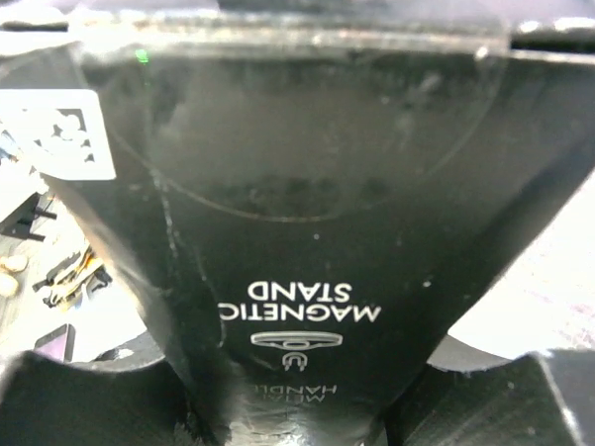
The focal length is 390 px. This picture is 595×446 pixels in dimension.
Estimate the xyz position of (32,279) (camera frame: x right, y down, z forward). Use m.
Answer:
(-0.558, 0.119, 0.810)

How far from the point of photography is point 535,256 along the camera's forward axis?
332 mm

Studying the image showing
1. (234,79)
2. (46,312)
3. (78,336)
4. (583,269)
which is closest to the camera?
(234,79)

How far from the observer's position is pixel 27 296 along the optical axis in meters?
0.78

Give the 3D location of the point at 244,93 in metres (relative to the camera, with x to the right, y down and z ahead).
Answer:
(-0.003, -0.007, 0.022)

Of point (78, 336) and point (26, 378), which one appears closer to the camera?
point (26, 378)

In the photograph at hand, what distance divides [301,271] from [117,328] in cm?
65.2

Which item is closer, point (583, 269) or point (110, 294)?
point (583, 269)

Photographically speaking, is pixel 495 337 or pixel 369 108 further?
pixel 495 337

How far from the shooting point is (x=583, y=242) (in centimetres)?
31.6

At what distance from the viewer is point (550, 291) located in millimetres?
313

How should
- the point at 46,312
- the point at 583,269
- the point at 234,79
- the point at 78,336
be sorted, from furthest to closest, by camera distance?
the point at 46,312
the point at 78,336
the point at 583,269
the point at 234,79

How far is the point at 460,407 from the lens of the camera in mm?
31

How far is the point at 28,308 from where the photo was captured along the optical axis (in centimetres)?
74.6

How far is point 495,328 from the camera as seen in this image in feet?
1.06

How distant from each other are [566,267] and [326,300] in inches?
14.15

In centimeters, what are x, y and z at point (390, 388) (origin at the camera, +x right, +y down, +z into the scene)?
(0.8, 1.4, 3.2)

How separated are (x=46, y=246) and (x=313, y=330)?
918 mm

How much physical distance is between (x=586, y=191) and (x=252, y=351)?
39.6 cm

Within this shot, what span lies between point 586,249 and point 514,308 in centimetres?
7.5

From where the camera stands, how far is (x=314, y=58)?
21 millimetres

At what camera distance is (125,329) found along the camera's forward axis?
0.59 metres
